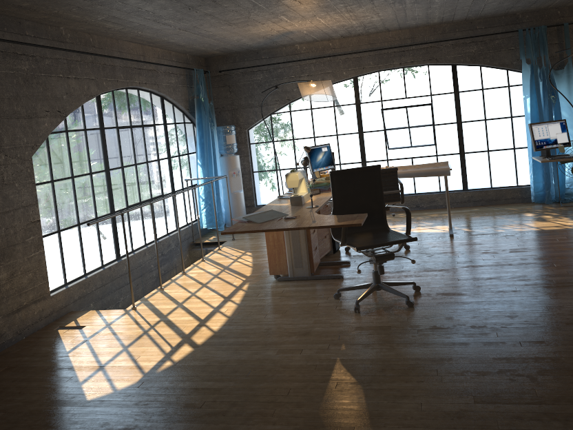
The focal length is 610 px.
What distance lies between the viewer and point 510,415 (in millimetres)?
2883

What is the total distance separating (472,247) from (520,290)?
59.7 inches

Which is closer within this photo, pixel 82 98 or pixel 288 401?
pixel 288 401

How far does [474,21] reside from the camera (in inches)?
314

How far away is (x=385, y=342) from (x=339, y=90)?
2068 cm

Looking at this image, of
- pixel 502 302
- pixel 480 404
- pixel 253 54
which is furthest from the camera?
pixel 253 54

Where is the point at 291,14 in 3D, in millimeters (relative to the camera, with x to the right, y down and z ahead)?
(54, -2043, 6063)

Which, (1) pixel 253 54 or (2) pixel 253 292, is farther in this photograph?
(1) pixel 253 54

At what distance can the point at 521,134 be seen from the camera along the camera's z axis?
58.3ft

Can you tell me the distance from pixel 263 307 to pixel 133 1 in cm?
263

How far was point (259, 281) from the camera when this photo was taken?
5.69 metres

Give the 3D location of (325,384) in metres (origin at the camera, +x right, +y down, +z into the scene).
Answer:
(0.21, 0.91, 3.41)

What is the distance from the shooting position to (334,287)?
17.1ft

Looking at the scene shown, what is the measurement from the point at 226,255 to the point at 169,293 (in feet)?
4.73

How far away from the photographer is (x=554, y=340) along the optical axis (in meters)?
3.66

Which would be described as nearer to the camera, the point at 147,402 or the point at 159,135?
the point at 147,402

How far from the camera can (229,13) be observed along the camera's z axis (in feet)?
18.4

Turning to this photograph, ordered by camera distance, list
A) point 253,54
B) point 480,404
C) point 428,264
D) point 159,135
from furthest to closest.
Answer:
point 159,135, point 253,54, point 428,264, point 480,404

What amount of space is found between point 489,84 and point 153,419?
18.4 m

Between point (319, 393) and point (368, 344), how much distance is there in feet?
2.26

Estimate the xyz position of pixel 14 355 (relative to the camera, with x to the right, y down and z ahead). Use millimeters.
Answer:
(-1934, 992, 4403)

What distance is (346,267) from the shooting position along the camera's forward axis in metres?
5.85

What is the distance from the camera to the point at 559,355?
345 cm
